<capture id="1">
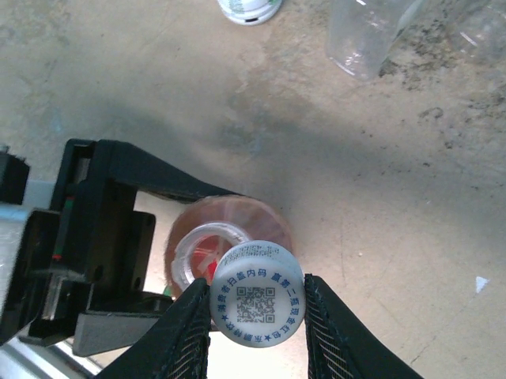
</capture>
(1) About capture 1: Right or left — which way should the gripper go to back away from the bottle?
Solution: Left.
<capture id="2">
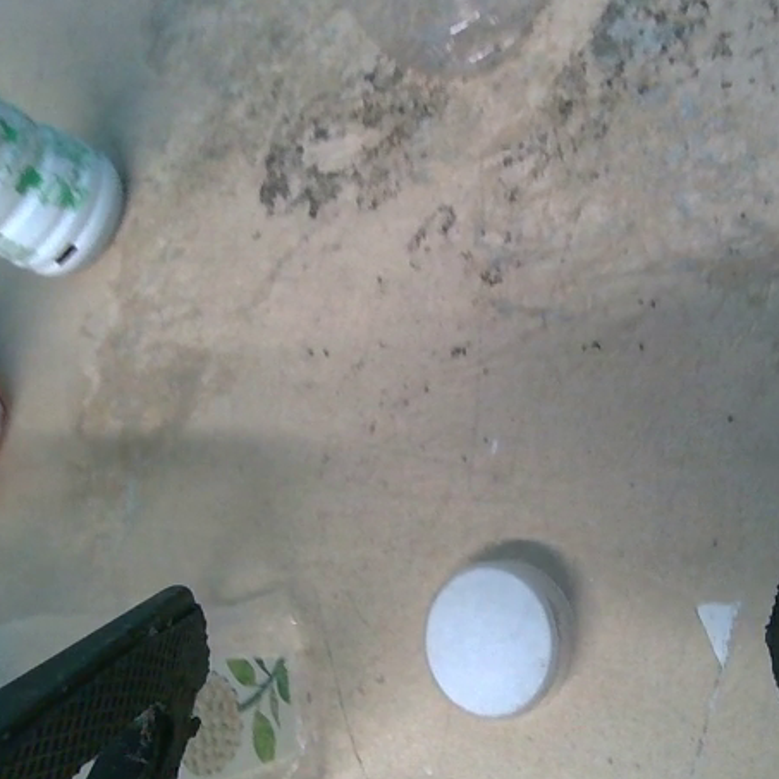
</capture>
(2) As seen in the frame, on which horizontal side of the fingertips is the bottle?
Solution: Left.
